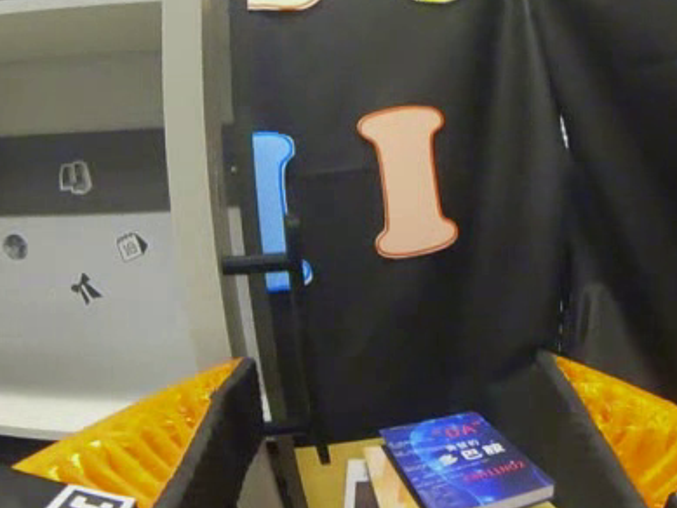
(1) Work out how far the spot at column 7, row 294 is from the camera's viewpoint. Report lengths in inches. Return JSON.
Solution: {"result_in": 27.9}
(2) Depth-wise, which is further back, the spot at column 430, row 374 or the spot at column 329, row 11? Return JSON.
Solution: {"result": "spot at column 430, row 374"}
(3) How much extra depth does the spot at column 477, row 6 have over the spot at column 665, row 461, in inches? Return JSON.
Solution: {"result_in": 36.0}
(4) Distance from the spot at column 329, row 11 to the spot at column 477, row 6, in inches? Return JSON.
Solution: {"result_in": 12.5}
